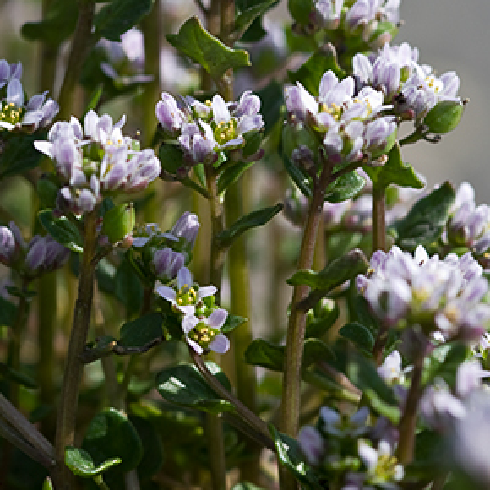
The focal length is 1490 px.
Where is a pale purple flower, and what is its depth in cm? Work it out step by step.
Pixel: (97, 161)
Edges: (34, 146), (159, 171)
Apparent size = √((159 - 34)² + (171 - 146)²) = 127 px
Actual size ≈ 1.5 cm
Depth = focal length · actual size / apparent size = 1490 · 1.5 / 127 = 17.6 cm
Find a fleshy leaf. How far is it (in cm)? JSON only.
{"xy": [206, 49], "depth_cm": 18.5}
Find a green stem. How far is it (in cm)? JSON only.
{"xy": [70, 421], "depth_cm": 18.0}
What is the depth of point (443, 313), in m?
0.16
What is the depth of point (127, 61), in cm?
21.9
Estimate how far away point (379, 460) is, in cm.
15.8
